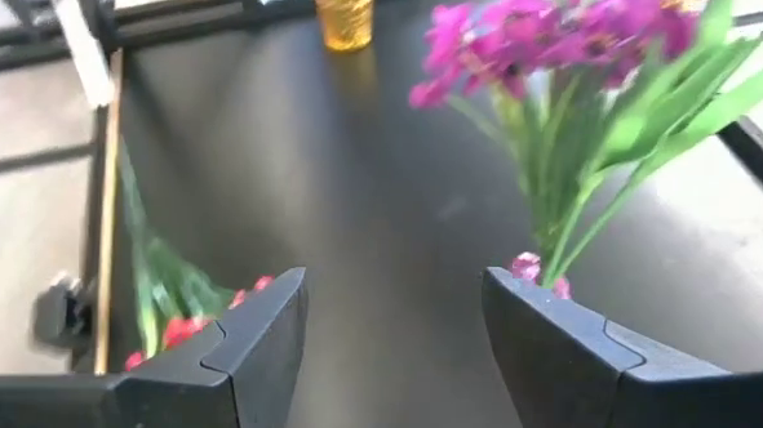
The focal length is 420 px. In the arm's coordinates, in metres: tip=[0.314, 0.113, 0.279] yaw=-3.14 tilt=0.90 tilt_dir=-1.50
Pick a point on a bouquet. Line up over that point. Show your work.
Bouquet: at (602, 66)
Where the gripper would land: (407, 413)
Offset right in the image ≈ 0.099 m
Offset up in the image ≈ 0.126 m
Image right, in the arm's axes = (cos(yaw), sin(yaw)) = (cos(-3.14), sin(-3.14)) = (-1.000, -0.002)
Image up, in the arm's axes = (-sin(yaw), cos(yaw)) = (0.002, -1.000)
Move = offset right * image right + offset up * image up = 0.099 * (-1.000, -0.002) + 0.126 * (0.002, -1.000) = (-0.099, -0.126) m
Target = tip + move = (0.314, 0.113) + (-0.099, -0.126) = (0.215, -0.013) m
Length of the move = sqrt((-0.099)^2 + (-0.126)^2) = 0.160 m
Lined up before the move (within 0.02 m)? 0.160 >= 0.02, so no
